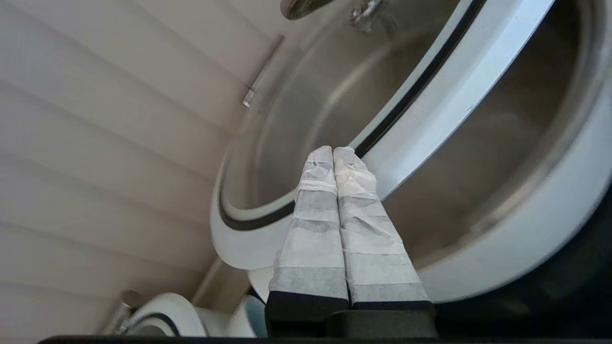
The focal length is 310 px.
Is it more than 64 cm from the camera to pixel <125, 201>?
Answer:
Nope.
How far does the camera sit from pixel <125, 92>, in centimetres? Leave out the unit.
Answer:
39.4
In this image, which is closer: pixel <221, 33> or pixel <45, 69>?
Answer:
pixel <45, 69>
Say how far pixel <158, 54> is from pixel <125, 201>. [centimetres] Leave out the unit.
Answer:
20.7
What's the camera depth reading for pixel <93, 180>, in centimetres? Leave out the unit.
Answer:
40.6
Would you say pixel <158, 54> sits under 50 cm away from the camera?
Answer:
Yep.
